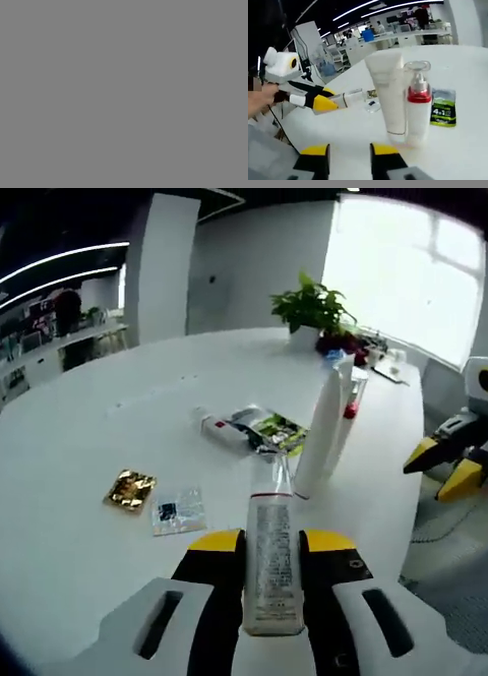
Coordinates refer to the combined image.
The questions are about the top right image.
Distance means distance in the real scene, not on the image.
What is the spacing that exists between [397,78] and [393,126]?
9.9 centimetres

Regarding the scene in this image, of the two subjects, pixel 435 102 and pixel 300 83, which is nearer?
pixel 300 83

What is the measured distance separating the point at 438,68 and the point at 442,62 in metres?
0.081

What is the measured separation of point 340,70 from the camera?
3630mm

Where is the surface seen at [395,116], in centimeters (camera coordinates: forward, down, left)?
(18.7, 4.4, -4.8)

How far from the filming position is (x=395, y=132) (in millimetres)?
210

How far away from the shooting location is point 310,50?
13.135 ft

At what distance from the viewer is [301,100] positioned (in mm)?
187

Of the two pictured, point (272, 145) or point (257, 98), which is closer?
point (257, 98)

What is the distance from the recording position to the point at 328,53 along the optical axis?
3.501 m

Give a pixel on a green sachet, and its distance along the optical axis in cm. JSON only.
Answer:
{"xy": [443, 108], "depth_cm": 25.7}

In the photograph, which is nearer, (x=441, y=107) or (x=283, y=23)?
(x=441, y=107)

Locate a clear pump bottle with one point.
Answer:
(418,105)

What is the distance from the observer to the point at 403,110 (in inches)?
6.89

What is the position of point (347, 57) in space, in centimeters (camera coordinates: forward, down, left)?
(347.2, -104.7, 64.2)

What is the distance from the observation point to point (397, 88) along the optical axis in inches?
6.32

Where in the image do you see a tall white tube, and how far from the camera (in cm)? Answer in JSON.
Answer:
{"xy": [387, 97], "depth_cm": 17.5}

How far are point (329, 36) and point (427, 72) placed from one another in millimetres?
5735

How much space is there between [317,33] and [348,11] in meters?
1.774

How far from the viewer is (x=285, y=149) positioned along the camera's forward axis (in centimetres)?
23.7
